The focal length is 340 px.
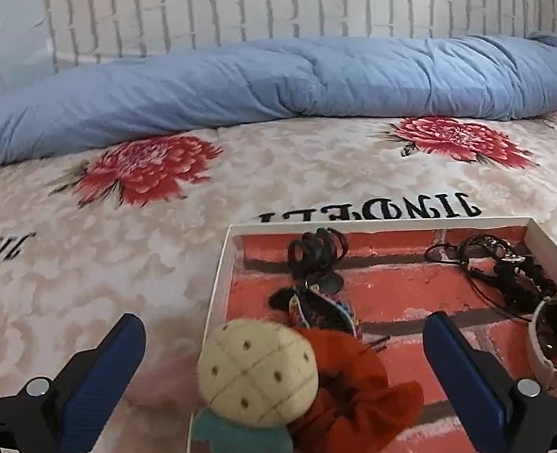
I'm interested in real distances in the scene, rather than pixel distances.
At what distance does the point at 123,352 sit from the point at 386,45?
0.86m

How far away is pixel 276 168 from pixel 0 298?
401 millimetres

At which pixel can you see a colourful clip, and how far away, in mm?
[326,311], 234 mm

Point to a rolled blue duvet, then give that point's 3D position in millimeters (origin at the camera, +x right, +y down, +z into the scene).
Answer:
(282, 96), at (8, -255, 634)

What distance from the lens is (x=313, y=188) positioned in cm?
42.9

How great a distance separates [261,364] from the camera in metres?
0.15

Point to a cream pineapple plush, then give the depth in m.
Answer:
(257, 369), 0.147 m

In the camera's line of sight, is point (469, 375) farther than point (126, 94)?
No

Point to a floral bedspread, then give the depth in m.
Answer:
(7, 283), 0.293 m

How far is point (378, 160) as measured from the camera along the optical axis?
19.43 inches

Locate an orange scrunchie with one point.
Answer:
(356, 412)

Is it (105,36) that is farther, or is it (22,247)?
(105,36)

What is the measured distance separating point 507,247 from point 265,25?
3.100 feet

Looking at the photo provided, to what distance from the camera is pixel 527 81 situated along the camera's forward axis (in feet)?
2.04

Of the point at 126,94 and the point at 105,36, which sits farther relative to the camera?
the point at 105,36

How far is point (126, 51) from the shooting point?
2.961 feet

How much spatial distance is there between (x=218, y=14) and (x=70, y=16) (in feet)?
1.66

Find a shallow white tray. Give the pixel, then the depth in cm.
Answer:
[262,286], 28.8 cm

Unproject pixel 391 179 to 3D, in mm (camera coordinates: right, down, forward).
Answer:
(152, -63, 437)

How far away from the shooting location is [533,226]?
29.9cm

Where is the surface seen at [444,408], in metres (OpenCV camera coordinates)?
(0.109, 0.120, 0.181)

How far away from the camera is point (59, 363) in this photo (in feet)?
0.71

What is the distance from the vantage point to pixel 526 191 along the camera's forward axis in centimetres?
37.7
